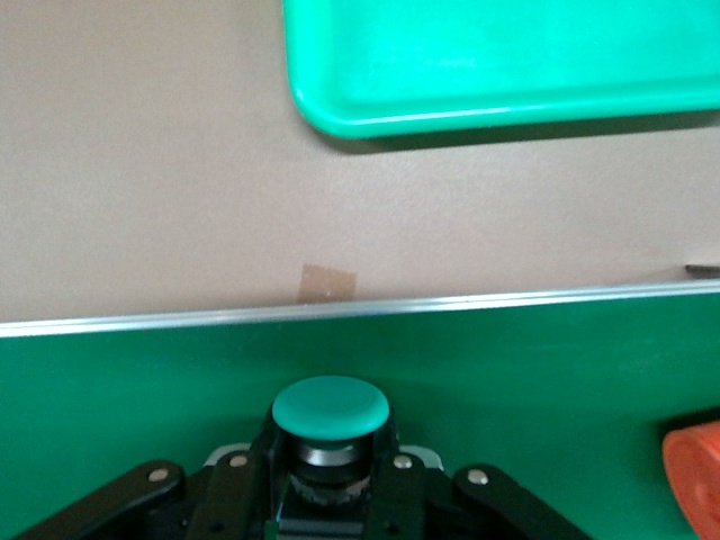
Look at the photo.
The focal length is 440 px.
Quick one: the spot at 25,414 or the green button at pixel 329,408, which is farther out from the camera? The more distant is the spot at 25,414.
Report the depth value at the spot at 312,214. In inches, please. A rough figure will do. That's 9 in.
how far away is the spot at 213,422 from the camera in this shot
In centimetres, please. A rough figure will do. It's roughly 17 cm from the lens.
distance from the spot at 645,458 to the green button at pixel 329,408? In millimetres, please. 120 mm
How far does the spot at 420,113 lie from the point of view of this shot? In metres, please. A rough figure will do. 0.20 m.
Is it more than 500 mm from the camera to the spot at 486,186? No
